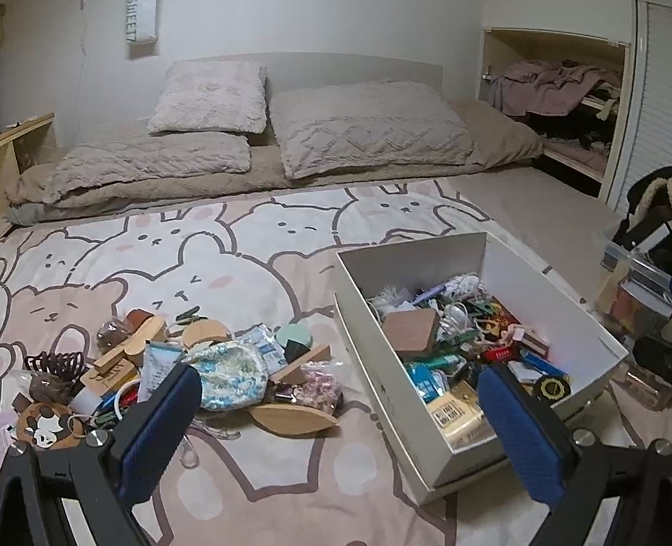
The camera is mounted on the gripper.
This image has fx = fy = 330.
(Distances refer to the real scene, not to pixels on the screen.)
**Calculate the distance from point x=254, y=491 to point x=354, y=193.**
0.78 metres

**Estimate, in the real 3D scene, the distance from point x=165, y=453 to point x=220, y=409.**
0.28 metres

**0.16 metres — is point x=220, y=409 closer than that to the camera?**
no

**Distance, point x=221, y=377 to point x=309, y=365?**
0.11 metres

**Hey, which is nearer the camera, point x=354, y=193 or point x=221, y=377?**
point x=221, y=377

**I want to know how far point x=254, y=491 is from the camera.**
0.28 metres

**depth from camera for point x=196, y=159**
0.88 metres

